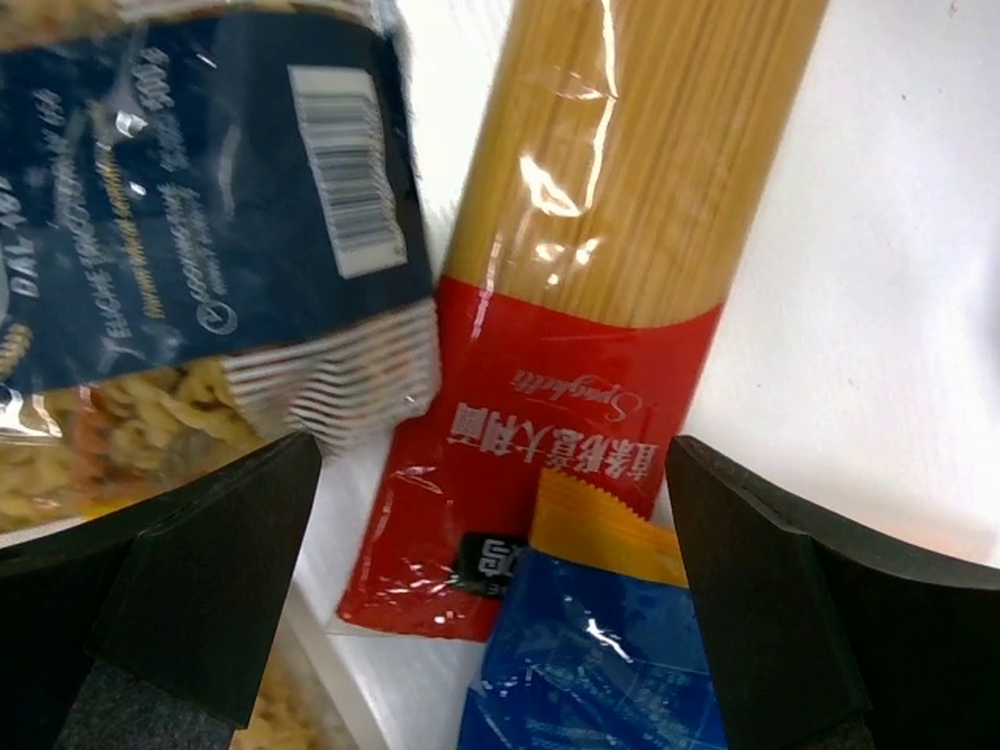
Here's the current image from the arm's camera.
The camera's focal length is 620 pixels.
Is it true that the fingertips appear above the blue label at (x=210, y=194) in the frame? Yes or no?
no
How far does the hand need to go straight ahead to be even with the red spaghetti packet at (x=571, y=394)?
1.9 cm
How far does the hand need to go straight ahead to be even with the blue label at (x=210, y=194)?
1.7 cm
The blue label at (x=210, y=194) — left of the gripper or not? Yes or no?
yes
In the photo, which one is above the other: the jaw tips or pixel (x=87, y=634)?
the jaw tips
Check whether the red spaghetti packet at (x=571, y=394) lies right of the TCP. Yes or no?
yes
